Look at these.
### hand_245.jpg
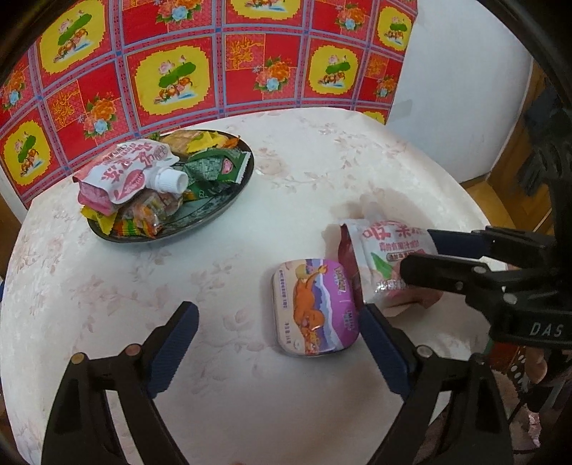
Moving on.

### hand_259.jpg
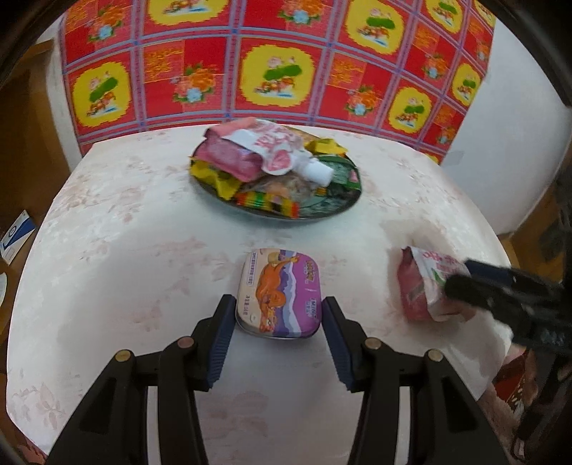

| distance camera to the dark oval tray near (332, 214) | 169 mm. |
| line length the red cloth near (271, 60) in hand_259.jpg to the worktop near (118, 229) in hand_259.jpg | 310 mm. |
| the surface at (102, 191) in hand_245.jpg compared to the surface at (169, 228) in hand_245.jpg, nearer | The surface at (102, 191) in hand_245.jpg. |
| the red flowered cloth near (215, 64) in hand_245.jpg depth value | 241 mm. |
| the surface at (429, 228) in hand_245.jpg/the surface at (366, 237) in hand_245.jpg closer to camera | The surface at (366, 237) in hand_245.jpg. |
